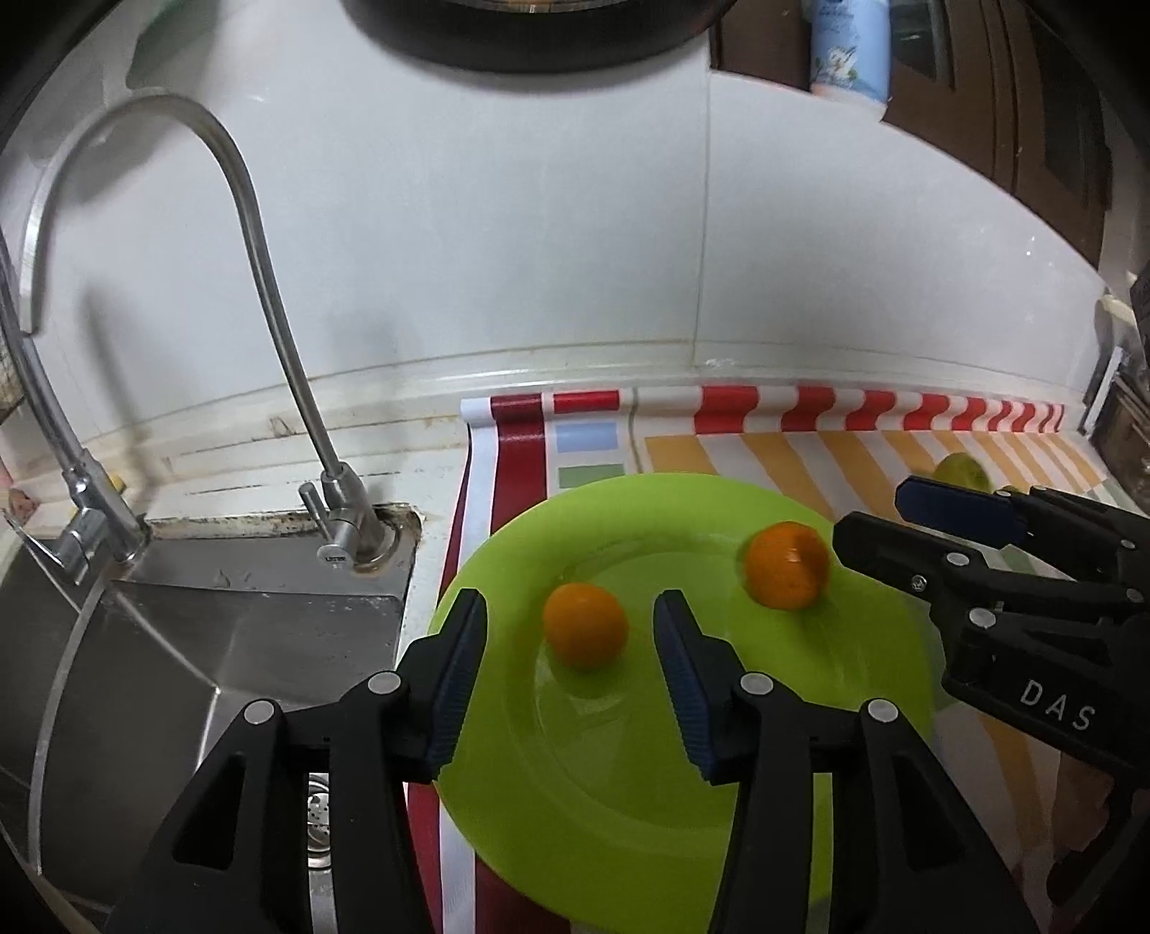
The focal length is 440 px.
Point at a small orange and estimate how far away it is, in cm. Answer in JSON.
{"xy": [584, 626], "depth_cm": 15.9}
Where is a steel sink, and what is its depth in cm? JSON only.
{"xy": [216, 647], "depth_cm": 19.8}
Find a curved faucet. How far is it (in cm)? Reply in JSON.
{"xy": [274, 288], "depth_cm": 14.3}
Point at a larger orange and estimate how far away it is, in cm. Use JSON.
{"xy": [785, 566], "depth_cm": 17.1}
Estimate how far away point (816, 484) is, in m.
0.259
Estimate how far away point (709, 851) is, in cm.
10.8
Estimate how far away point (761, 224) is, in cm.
22.2
